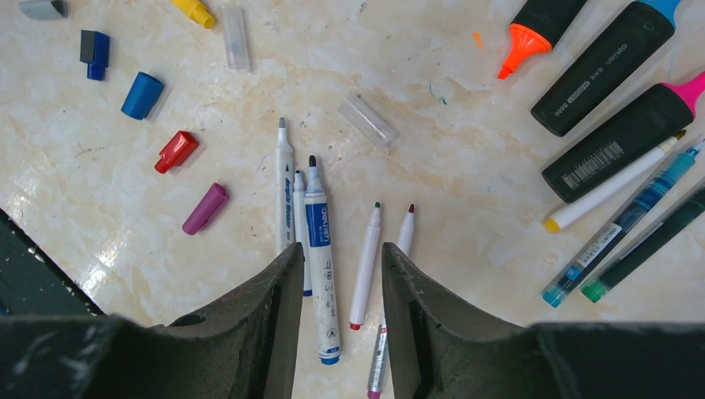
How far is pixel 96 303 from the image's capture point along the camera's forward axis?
0.287m

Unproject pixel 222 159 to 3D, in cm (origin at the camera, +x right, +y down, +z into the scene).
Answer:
(-9.2, -3.0, 25.5)

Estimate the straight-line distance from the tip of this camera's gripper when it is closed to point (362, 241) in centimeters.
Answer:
9.3

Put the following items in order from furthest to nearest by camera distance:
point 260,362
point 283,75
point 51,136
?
point 51,136 > point 283,75 > point 260,362

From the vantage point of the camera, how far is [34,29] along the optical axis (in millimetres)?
274

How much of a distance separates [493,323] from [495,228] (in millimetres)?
165

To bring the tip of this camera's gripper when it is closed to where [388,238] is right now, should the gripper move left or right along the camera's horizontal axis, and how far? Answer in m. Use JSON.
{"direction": "right", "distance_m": 0.028}

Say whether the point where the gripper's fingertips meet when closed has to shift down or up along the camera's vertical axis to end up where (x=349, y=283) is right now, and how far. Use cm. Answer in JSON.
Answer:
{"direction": "down", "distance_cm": 3.5}

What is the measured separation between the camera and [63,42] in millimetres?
271

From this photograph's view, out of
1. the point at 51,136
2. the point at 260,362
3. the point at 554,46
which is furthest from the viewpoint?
the point at 51,136

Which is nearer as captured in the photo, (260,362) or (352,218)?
(260,362)

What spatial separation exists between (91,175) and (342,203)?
20.1 cm

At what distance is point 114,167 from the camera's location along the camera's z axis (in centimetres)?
27.2

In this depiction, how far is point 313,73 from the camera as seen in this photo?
237 millimetres

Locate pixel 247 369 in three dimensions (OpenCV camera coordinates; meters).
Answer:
(-0.018, 0.029, 0.062)

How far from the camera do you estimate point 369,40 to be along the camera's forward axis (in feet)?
0.748

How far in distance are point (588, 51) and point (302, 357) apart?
0.863ft

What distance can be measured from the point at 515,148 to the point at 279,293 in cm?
18.0

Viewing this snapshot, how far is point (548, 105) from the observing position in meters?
0.203

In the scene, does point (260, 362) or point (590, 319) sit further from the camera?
point (590, 319)

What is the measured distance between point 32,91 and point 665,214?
17.68 inches

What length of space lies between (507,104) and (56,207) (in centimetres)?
34.5

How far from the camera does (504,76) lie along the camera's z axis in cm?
20.6

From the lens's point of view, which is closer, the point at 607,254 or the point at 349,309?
the point at 607,254

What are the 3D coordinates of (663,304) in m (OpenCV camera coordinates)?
(0.184, 0.061, 0.210)

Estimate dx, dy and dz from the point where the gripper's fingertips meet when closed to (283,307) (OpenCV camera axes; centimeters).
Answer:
(-1.4, 0.7, -5.4)

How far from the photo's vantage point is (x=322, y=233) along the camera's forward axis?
0.232 meters
